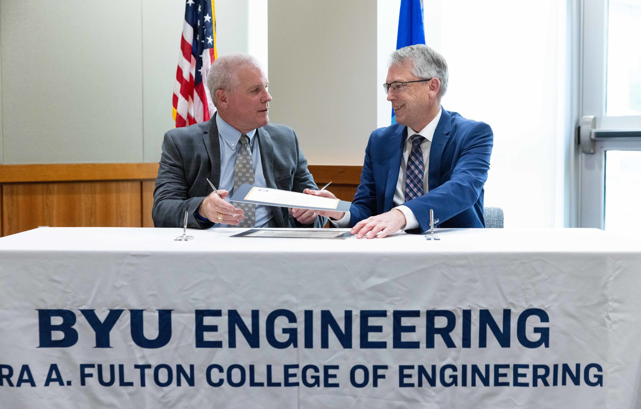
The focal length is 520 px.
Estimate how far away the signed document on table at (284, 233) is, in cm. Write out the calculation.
Opposite edges: (233, 235), (351, 235)
Actual size: about 34.9 cm
Size in pixels = 351 - 233 = 118 px
Depth = focal length * actual size / size in pixels = 520 * 34.9 / 118 = 153.8 cm
